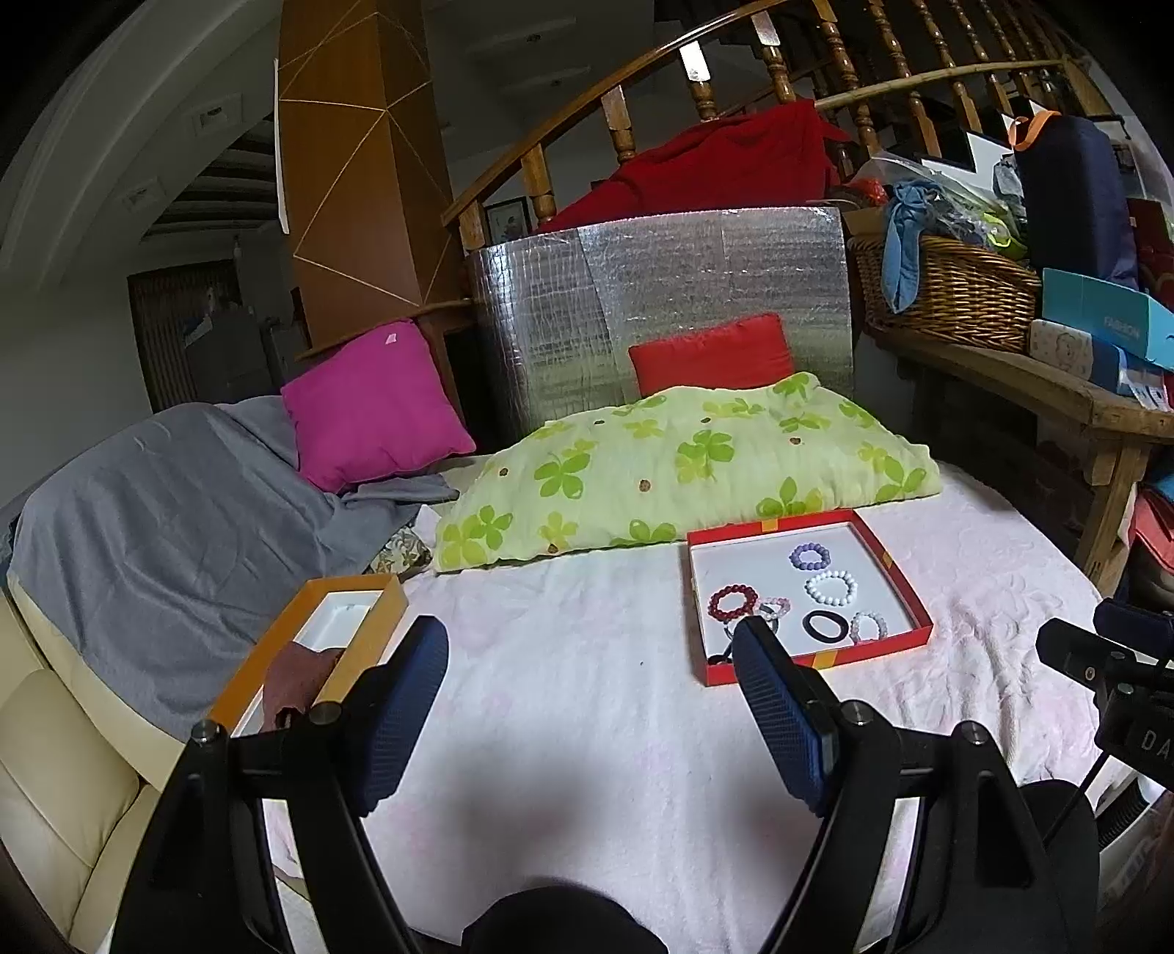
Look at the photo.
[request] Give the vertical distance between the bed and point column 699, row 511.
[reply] 4.4 centimeters
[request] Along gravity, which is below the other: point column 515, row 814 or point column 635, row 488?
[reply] Point column 515, row 814
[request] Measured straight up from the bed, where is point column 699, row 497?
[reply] 6.2 centimeters
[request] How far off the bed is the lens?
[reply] 38.4 centimeters
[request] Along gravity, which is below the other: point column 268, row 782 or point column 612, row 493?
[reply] Point column 612, row 493
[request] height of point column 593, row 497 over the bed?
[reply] 7.8 centimeters
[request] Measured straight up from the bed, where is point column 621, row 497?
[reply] 7.4 centimeters
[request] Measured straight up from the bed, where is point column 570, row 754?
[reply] 0.0 centimeters
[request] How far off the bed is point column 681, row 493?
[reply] 7.0 centimeters
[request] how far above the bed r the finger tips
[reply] 29.5 centimeters
